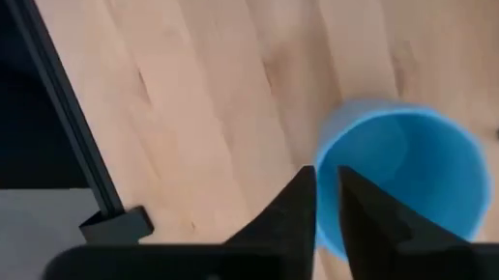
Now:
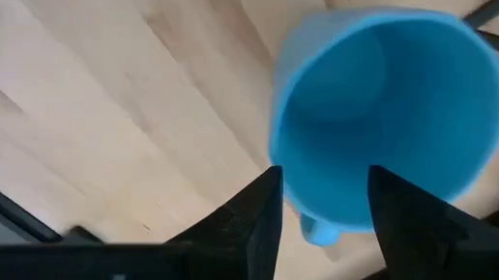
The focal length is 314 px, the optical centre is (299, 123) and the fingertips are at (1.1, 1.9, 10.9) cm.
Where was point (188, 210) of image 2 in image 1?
[231, 219]
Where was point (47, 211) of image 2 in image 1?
[126, 187]
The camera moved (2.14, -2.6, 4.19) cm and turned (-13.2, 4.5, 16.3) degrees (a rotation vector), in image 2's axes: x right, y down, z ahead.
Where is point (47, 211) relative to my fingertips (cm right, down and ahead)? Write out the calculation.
Match in image 1: (126, 187)
Lens distortion: small
Corrected for the turn = (126, 187) rotated by (13.2, -4.5, -16.3) degrees = (115, 165)
Parallax in x = 115 - 47 = 68 px
Pixels from centre = 115 - 299 = -184 px
Depth = (focal length × move right - pixels from centre × move ahead) / parallax = (314 × 2.14 - (-184) × 4.19) / 68 = (671.96 - (-770.96)) / 68 = 1442.92 / 68 = 21.2 cm
Right of the camera ≈ -17.2 cm
Down from the camera ≈ 6.1 cm
From the fingertips = (right, down, depth) - fingertips = (-17.2, 6.1, 21.2) - (1.1, 1.9, 10.9) = (-18.3, 4.2, 10.3) cm
Would the fingertips close on that exact spot? no
